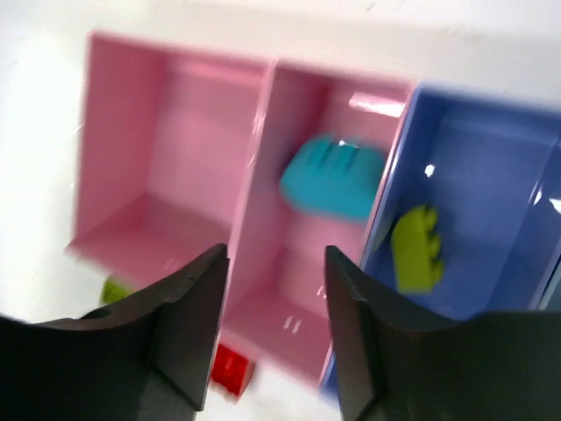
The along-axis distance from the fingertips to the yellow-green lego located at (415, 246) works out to 2.8 cm.
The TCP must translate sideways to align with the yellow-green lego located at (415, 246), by 7.8 cm to the right.
